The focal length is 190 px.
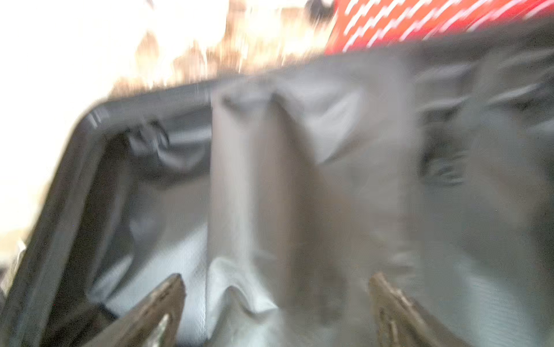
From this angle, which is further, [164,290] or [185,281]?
[185,281]

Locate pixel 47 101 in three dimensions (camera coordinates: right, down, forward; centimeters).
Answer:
(-52.2, -14.9, 44.0)

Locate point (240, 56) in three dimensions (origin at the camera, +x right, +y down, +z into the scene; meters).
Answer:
(-0.074, -0.223, 0.401)

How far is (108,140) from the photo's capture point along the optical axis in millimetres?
307

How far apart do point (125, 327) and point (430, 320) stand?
0.331ft

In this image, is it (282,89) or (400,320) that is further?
(282,89)

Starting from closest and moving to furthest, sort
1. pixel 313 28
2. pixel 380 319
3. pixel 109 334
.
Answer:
pixel 109 334, pixel 380 319, pixel 313 28

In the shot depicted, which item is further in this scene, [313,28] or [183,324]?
[313,28]

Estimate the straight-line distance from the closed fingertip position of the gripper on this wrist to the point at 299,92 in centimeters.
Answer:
15.4

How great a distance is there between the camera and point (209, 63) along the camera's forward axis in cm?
42.2

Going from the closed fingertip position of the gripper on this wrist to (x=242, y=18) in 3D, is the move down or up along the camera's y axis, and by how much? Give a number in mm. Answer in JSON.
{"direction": "up", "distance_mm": 371}

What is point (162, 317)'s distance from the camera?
3.09 inches

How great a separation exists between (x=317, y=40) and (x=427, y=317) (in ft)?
1.311

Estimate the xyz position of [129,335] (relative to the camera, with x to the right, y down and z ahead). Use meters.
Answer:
(-0.046, 0.047, 0.060)

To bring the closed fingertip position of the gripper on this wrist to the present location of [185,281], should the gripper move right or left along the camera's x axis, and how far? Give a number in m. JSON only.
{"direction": "left", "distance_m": 0.137}

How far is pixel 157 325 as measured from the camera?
0.078 m

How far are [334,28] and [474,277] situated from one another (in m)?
0.391

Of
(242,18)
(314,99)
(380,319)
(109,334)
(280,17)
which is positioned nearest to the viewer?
(109,334)

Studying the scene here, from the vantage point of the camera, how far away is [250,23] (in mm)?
423

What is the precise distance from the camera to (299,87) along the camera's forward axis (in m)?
0.185

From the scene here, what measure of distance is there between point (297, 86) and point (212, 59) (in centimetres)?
32.4

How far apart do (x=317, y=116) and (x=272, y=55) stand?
250 mm

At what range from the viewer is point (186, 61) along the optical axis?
1.460 ft

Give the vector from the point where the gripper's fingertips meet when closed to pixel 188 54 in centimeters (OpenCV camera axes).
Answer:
(-20.6, -30.6, 35.6)

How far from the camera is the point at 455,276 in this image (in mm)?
210

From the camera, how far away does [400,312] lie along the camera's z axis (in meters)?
0.072

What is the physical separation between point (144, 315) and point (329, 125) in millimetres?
180
